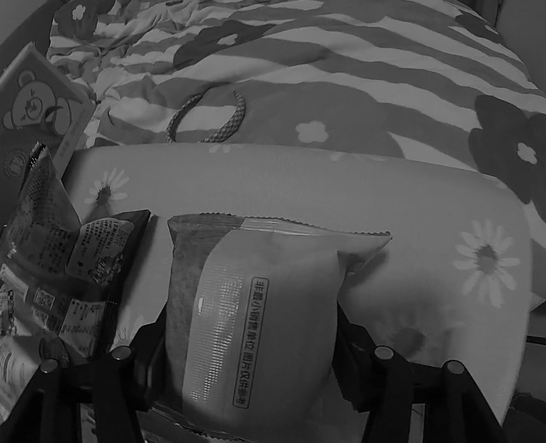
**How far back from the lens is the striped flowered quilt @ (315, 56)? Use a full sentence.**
Seen from the camera, the striped flowered quilt @ (315, 56) lies at a depth of 439 mm.

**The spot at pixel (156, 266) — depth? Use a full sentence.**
Relative to the camera, the spot at pixel (156, 266) sits at a depth of 152 mm.

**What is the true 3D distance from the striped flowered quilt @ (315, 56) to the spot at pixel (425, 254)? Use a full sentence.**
The direct distance between the striped flowered quilt @ (315, 56) and the spot at pixel (425, 254) works out to 464 mm.

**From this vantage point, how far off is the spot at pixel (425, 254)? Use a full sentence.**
The spot at pixel (425, 254) has a depth from the camera of 126 mm.

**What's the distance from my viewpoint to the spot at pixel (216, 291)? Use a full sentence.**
Relative to the camera, the spot at pixel (216, 291) sits at a depth of 77 mm.

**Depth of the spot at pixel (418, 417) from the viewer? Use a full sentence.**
The spot at pixel (418, 417) has a depth from the camera of 94 mm.

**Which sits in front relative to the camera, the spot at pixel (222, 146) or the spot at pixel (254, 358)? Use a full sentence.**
The spot at pixel (222, 146) and the spot at pixel (254, 358) differ in depth, and the closer of them is the spot at pixel (254, 358).

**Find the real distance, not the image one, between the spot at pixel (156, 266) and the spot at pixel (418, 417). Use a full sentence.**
The Euclidean distance from the spot at pixel (156, 266) to the spot at pixel (418, 417) measures 182 mm.

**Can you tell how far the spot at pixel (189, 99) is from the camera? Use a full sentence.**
The spot at pixel (189, 99) has a depth from the camera of 457 mm.

